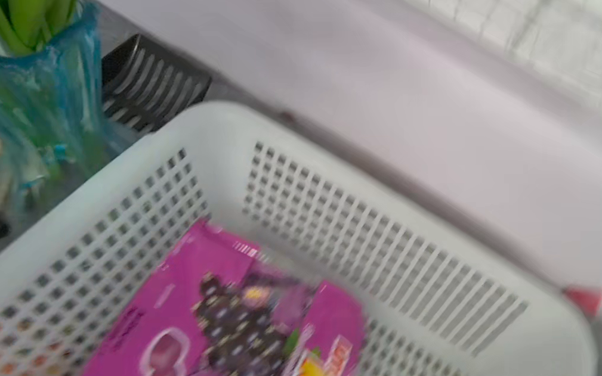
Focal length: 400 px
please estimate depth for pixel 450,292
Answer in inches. Its depth is about 12.5 in.
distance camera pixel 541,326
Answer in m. It's roughly 0.282 m from the lens.
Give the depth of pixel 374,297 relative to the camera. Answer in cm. Estimated at 36.2 cm.
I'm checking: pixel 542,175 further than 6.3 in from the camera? yes
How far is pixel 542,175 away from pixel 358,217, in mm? About 179 mm apart.
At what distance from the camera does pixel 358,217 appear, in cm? That's 32.0 cm.
